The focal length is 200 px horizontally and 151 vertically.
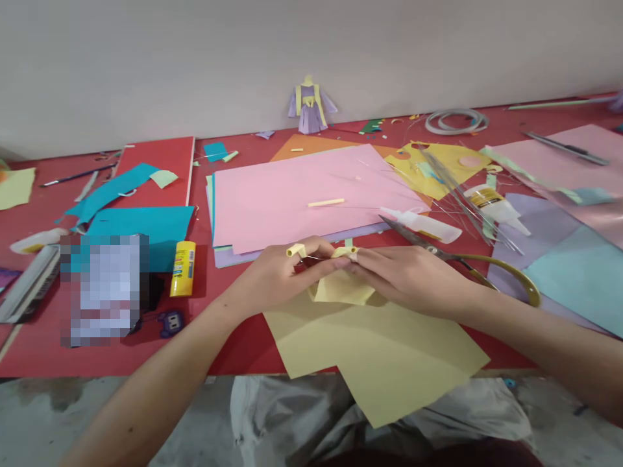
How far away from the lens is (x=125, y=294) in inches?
9.40

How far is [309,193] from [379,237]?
14.1 centimetres

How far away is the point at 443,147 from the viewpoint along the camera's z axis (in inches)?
15.02

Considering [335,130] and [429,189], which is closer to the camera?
[429,189]

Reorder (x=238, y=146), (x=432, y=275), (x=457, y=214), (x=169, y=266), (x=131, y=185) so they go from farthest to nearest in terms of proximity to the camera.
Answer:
1. (x=238, y=146)
2. (x=131, y=185)
3. (x=457, y=214)
4. (x=169, y=266)
5. (x=432, y=275)

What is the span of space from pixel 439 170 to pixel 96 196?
1.976ft

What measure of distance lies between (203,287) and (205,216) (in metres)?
0.152

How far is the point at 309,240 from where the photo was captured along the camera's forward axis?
202 mm

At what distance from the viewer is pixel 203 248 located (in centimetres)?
29.6

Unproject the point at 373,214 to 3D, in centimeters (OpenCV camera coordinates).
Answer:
(8.8, -3.6, 30.6)

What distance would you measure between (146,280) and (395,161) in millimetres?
447

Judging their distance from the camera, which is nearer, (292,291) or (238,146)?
(292,291)

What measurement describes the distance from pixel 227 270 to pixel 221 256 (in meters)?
0.029

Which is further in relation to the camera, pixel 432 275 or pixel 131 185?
pixel 131 185

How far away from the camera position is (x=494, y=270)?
26.8 cm

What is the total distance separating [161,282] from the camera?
0.269 metres

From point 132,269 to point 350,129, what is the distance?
1.633 ft

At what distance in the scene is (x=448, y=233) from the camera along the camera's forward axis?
273 mm

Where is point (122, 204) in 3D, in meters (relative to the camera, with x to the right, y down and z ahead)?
(-0.333, -0.067, 0.330)

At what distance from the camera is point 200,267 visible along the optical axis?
0.283 meters

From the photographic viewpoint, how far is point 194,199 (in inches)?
13.70

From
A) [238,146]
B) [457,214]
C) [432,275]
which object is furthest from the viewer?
[238,146]

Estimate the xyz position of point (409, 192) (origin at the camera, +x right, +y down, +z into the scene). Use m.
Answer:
(0.150, -0.084, 0.332)
